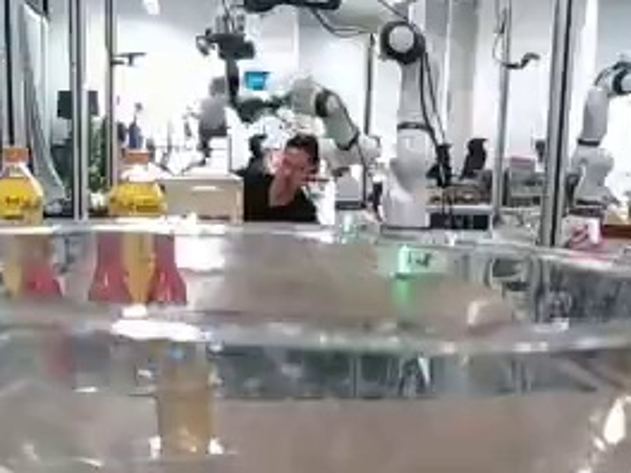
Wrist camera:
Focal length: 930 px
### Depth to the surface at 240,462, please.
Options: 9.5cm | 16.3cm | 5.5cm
9.5cm

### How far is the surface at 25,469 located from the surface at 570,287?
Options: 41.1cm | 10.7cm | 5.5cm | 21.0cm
10.7cm

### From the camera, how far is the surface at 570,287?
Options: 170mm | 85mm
170mm

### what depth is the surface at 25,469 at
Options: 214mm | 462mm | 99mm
99mm

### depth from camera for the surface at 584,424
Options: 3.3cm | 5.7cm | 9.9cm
9.9cm

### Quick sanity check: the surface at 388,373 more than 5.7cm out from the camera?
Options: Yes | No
Yes

